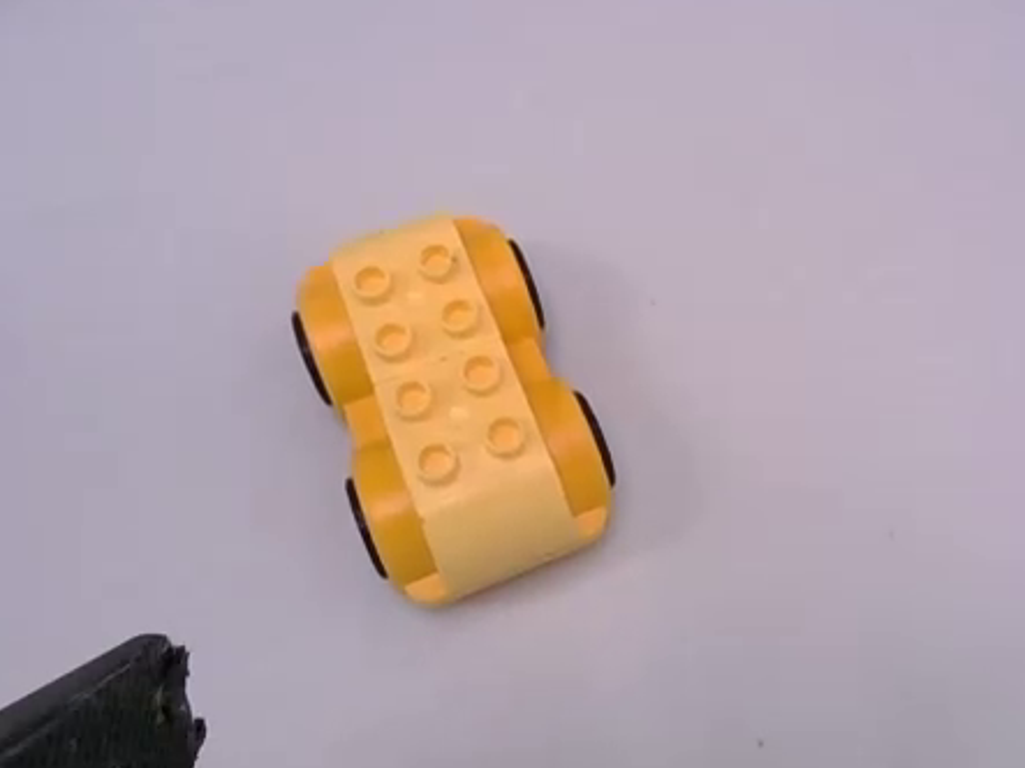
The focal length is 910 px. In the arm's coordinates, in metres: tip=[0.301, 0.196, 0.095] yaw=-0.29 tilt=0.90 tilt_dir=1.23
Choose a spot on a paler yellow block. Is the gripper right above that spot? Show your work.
Paler yellow block: at (484, 473)
Where the gripper would land: (595, 741)
Offset right in the image ≈ -0.025 m
Offset up in the image ≈ 0.052 m
Image right, in the arm's axes = (cos(yaw), sin(yaw)) = (cos(-0.29), sin(-0.29)) = (0.958, -0.286)
Image up, in the arm's axes = (-sin(yaw), cos(yaw)) = (0.286, 0.958)
Move = offset right * image right + offset up * image up = -0.025 * (0.958, -0.286) + 0.052 * (0.286, 0.958) = (-0.009, 0.057) m
Target = tip + move = (0.301, 0.196) + (-0.009, 0.057) = (0.292, 0.253) m
Length of the move = sqrt((-0.009)^2 + 0.057^2) = 0.058 m
Lined up (within 0.02 m)? 0.058 >= 0.02, so no
